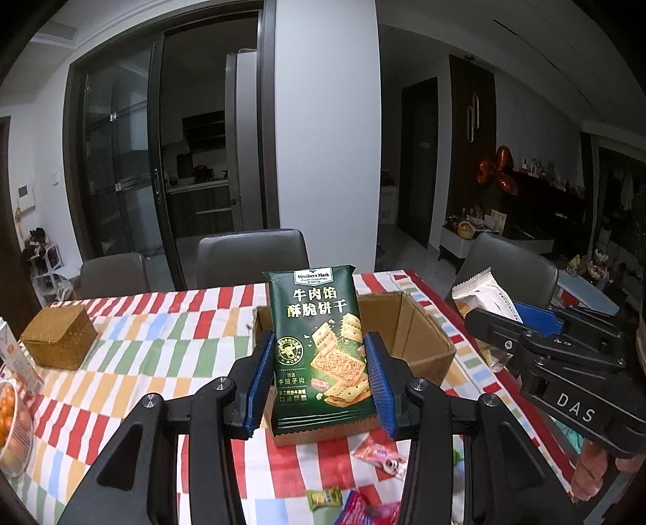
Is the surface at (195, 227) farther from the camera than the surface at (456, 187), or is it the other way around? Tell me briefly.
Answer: The surface at (195, 227) is the more distant one.
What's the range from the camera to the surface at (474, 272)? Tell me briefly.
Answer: Roughly 0.78 meters.
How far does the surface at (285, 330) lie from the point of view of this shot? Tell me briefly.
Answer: It's about 0.12 meters away.
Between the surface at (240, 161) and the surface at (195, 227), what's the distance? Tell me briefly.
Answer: Roughly 2.16 meters in a straight line.
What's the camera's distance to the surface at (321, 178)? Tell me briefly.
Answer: It's about 1.31 meters away.
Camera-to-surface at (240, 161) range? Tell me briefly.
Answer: Looks like 1.39 meters.
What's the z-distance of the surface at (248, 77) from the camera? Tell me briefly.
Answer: Depth: 1.09 meters.
